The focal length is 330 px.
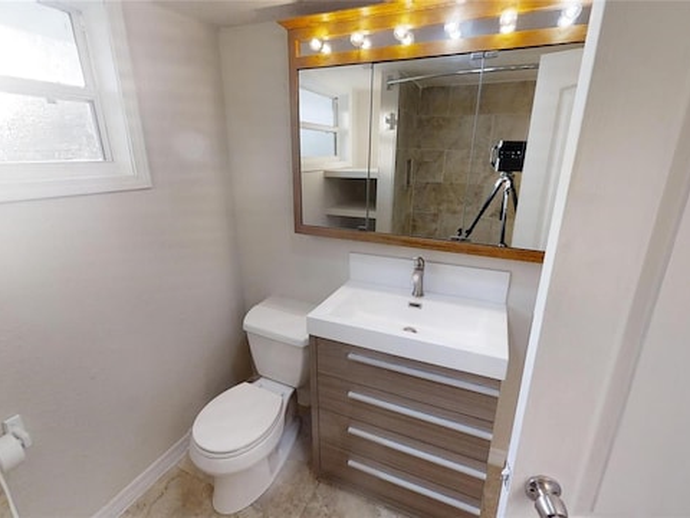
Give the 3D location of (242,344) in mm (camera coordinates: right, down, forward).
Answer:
(-609, 507, 1975)

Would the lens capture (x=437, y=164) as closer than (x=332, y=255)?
Yes

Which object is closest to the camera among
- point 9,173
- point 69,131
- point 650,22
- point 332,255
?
point 650,22

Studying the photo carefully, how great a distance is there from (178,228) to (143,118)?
46 centimetres

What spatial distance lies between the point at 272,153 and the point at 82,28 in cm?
80

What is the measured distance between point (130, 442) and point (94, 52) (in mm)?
1552

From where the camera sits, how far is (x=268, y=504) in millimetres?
1459

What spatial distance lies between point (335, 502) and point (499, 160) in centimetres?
158

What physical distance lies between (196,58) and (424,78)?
3.32 ft

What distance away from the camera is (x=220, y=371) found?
1834 mm

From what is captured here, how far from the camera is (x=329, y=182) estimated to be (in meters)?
1.59

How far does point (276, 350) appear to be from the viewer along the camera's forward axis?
159 centimetres

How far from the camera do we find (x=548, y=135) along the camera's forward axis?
1.19m

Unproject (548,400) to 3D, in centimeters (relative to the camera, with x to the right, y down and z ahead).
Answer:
(29, 20, 49)

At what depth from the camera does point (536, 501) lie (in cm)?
51

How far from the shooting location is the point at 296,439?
1.78 meters

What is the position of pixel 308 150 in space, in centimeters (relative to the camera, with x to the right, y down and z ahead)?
(-17, -51, 157)

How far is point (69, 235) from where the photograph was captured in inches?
44.2

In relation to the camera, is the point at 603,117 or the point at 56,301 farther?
the point at 56,301

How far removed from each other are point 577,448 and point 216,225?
1632mm

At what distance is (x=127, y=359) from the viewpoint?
1.37 meters

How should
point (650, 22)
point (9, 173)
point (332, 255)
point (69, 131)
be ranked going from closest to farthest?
1. point (650, 22)
2. point (9, 173)
3. point (69, 131)
4. point (332, 255)
